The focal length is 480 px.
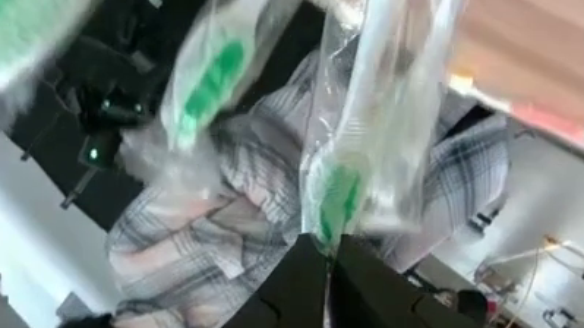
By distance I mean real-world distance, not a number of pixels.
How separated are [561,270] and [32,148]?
11.106 ft

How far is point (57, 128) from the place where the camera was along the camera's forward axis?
107.83 inches

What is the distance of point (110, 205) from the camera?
254.0 centimetres

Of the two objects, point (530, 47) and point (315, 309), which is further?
point (530, 47)

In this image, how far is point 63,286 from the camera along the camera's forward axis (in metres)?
3.67

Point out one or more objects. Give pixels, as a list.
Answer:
- plaid shirt [201, 233]

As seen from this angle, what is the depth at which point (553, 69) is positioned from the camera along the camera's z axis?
0.31 metres

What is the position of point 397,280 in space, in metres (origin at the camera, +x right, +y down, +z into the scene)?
(0.018, 0.020, 0.080)

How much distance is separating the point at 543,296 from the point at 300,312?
361.4 cm

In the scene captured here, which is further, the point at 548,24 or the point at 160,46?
the point at 160,46

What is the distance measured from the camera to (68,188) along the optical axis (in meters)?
2.64

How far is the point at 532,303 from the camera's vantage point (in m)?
3.18

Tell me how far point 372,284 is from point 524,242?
3379mm

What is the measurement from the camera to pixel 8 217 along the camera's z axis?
12.090 feet

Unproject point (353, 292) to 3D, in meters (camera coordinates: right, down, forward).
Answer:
(0.010, 0.021, 0.078)

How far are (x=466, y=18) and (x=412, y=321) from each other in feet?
1.00

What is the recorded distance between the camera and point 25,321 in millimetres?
3650

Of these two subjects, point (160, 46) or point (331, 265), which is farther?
point (160, 46)
